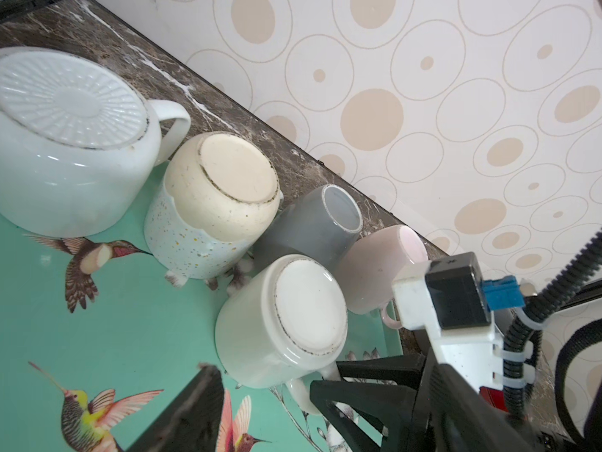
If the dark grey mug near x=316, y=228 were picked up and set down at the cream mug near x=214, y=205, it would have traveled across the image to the left.
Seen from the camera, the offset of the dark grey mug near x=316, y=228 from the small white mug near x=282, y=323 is 20 millimeters to the right, 58 millimeters up and 63 millimeters forward.
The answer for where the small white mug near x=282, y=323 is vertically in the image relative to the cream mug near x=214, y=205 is down.
